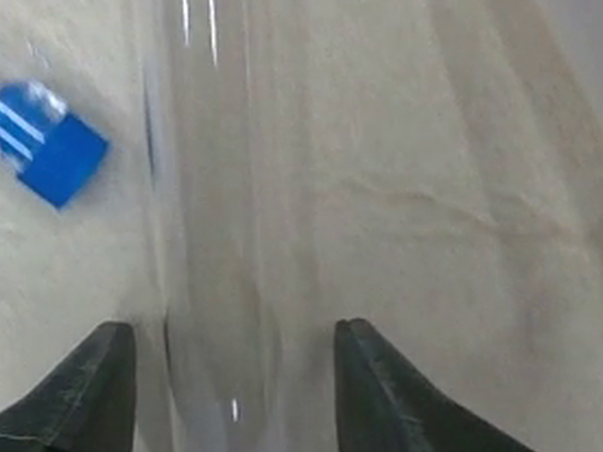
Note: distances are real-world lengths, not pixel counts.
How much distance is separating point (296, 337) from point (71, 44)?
0.190 feet

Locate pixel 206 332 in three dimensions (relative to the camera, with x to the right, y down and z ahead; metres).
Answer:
(-0.016, 0.017, 0.153)

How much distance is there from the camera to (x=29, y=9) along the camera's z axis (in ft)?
0.44

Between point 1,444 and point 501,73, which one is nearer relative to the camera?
point 1,444

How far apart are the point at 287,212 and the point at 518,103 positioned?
1.53 inches

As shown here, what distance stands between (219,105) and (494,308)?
5.6cm

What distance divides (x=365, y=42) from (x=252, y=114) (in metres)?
0.02

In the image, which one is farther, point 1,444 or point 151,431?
point 151,431

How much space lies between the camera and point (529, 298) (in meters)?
0.16

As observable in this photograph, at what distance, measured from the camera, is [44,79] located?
138 mm

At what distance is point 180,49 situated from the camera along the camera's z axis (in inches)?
5.46

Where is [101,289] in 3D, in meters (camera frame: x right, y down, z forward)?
(-0.032, 0.010, 0.148)

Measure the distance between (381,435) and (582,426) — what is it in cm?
8.0

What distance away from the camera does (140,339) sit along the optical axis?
5.98 inches

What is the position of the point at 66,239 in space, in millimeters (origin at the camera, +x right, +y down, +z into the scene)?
(-37, 2, 145)

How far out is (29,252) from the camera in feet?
0.48

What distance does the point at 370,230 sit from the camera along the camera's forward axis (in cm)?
15.0

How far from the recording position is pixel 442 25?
142 millimetres

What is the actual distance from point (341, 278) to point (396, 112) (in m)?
0.03

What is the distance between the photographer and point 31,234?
145 mm

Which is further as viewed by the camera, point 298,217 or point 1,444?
point 298,217
